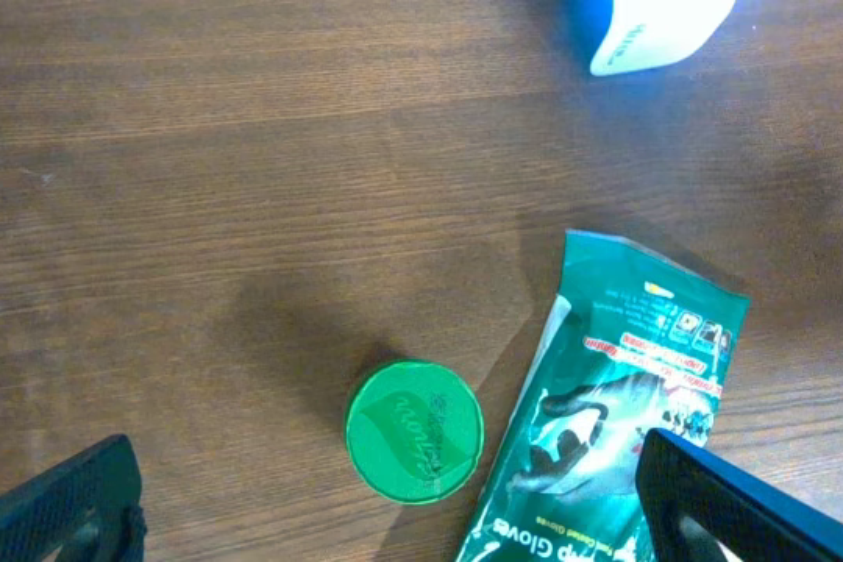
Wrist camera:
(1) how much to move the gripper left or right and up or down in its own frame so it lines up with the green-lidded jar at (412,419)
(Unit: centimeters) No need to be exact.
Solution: 1 cm right / 9 cm down.
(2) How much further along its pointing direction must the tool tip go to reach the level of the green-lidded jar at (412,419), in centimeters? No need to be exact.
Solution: Roughly 12 cm.
